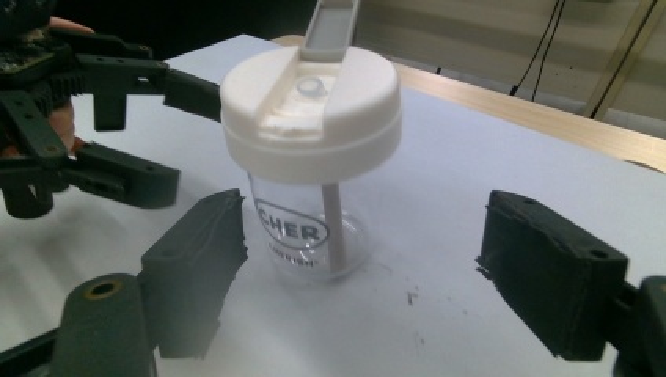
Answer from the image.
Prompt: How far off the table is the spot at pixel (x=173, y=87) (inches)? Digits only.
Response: 3.4

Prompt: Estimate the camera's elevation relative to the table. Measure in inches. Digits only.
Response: 6.9

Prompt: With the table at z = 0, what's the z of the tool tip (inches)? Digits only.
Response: 3.8

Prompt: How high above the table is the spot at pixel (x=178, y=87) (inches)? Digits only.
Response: 3.4

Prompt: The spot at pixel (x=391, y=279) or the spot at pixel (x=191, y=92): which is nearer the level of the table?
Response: spot at pixel (x=391, y=279)

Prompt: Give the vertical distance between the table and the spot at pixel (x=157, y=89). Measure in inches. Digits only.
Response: 3.4

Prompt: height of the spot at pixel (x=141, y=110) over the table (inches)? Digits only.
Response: 0.0

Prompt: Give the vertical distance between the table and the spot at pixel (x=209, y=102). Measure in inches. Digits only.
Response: 2.9

